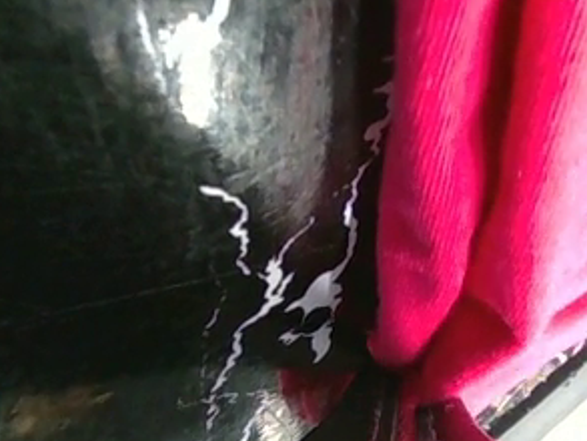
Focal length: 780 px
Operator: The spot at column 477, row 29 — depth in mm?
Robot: That's 76 millimetres.
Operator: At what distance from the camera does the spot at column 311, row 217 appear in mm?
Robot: Somewhere near 94 millimetres.
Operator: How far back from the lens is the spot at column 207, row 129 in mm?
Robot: 71 millimetres from the camera.
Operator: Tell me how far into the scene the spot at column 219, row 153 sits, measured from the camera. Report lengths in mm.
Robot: About 75 millimetres.
